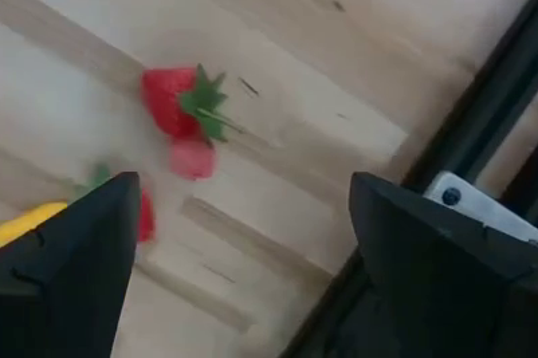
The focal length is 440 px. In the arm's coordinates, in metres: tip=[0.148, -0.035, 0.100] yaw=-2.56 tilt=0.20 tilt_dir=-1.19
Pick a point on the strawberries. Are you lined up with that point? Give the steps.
Strawberries: pixel (181, 106)
Spot straight below the gripper: (228, 116)
Gap right in the picture ≈ -0.023 m
Gap up in the picture ≈ 0.008 m
Picture right, in the arm's axes = (cos(yaw), sin(yaw)) = (cos(-2.56), sin(-2.56)) = (-0.836, -0.549)
Picture up, in the arm's axes = (-sin(yaw), cos(yaw)) = (0.549, -0.836)
Move = gap right · picture right + gap up · picture up = -0.023 · (-0.836, -0.549) + 0.008 · (0.549, -0.836) = (0.024, 0.006) m
Target = tip + move = (0.148, -0.035) + (0.024, 0.006) = (0.172, -0.029) m
Distance to move = √(0.024² + 0.006²) = 0.025 m
Lined up (within 0.02 m)? 0.025 ≥ 0.02, so no
